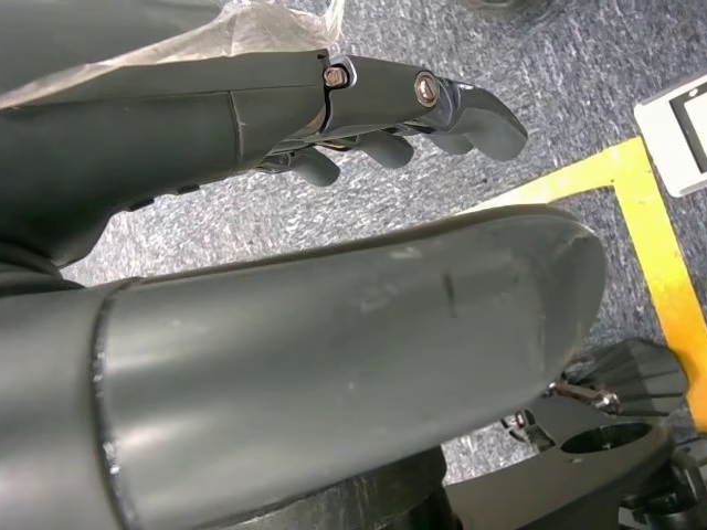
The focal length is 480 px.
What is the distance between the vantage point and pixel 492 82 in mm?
766

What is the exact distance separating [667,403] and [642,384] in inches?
1.57

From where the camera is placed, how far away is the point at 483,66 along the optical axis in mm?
774

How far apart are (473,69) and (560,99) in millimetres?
160

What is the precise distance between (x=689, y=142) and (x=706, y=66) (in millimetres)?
100

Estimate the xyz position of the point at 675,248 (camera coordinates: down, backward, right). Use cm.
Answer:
(-2.2, -62.3, 44.0)

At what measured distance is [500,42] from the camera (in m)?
0.756

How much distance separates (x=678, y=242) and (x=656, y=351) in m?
0.153

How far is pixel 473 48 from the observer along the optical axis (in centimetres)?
78.3

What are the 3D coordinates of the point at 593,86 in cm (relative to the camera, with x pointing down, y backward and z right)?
(-26.2, -67.4, 35.3)

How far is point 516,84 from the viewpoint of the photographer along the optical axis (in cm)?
74.3

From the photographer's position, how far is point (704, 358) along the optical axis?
24.07 inches

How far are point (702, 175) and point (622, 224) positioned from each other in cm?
11.5

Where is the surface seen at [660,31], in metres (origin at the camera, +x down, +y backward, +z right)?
(-0.320, -0.622, 0.420)

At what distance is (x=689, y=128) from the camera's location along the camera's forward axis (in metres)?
0.599

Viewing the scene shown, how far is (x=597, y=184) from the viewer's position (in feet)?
2.227

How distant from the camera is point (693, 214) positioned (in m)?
0.604

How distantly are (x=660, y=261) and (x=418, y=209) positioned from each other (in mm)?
406

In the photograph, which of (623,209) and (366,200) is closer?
(623,209)

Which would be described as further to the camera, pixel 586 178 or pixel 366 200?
pixel 366 200
